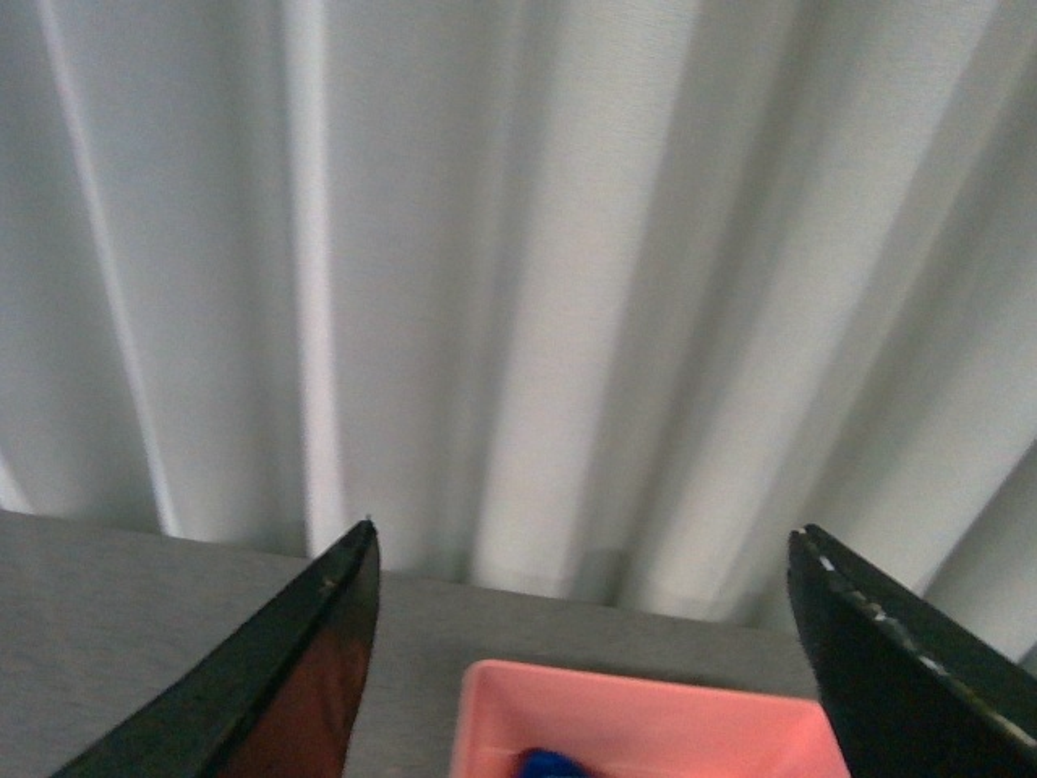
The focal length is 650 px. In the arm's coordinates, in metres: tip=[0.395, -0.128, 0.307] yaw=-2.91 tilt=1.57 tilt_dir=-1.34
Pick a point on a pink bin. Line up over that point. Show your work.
Pink bin: pixel (627, 728)
Spot straight below the gripper: below the image
Offset right in the image ≈ 0.120 m
Offset up in the image ≈ 0.206 m
Image right, in the arm's axes = (cos(yaw), sin(yaw)) = (cos(-2.91), sin(-2.91)) = (-0.973, -0.230)
Image up, in the arm's axes = (-sin(yaw), cos(yaw)) = (0.230, -0.973)
Move = offset right · image right + offset up · image up = 0.120 · (-0.973, -0.230) + 0.206 · (0.230, -0.973) = (-0.069, -0.228) m
Target = tip + move = (0.395, -0.128) + (-0.069, -0.228) = (0.326, -0.356) m
Length of the move = √((-0.069)² + (-0.228)²) = 0.238 m
Already lined up (within 0.02 m)? 0.238 ≥ 0.02, so no
